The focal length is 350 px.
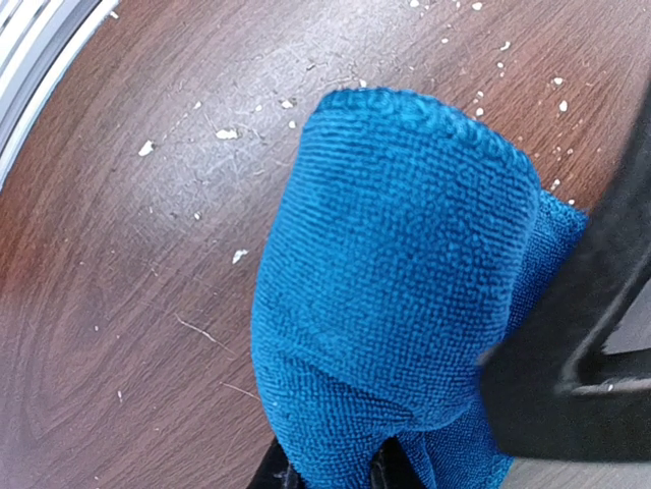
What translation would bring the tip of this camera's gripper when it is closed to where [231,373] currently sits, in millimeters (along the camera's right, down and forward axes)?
(-38, -6, 26)

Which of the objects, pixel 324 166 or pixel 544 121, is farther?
pixel 544 121

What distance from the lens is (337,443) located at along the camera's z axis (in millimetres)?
62

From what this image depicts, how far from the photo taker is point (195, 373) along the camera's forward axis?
120 mm

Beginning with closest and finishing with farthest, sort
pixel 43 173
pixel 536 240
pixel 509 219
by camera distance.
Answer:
pixel 509 219
pixel 536 240
pixel 43 173

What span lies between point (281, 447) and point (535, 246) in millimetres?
93

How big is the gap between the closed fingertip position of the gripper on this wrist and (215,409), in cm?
5.7

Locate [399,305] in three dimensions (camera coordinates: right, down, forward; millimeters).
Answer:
(12, 11, 58)

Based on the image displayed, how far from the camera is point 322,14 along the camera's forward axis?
103 mm

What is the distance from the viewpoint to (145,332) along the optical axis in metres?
0.120

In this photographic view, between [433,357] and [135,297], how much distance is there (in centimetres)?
11.1

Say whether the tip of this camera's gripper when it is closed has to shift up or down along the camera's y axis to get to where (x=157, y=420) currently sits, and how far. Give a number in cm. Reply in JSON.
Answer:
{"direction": "down", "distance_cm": 2.3}

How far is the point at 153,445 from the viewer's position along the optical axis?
0.415 feet

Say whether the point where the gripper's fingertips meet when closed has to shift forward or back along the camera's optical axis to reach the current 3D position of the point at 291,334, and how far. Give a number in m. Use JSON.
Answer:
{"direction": "back", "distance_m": 0.026}

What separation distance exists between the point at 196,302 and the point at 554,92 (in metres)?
0.151

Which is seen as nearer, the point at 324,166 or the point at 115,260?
the point at 324,166

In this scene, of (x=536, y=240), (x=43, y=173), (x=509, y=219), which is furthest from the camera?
(x=43, y=173)

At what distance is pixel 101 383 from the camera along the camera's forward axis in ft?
0.410

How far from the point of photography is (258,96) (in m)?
0.107

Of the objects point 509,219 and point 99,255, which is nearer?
point 509,219

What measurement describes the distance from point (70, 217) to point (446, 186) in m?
0.144

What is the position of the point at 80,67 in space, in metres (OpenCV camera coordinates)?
(-0.110, -0.076, 0.110)

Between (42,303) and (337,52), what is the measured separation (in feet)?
0.556

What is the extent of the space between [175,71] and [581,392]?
0.473 ft

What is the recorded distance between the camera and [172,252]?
0.115 m

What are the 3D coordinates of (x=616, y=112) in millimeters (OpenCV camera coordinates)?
(114, -52, 98)

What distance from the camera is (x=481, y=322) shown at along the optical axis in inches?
2.26
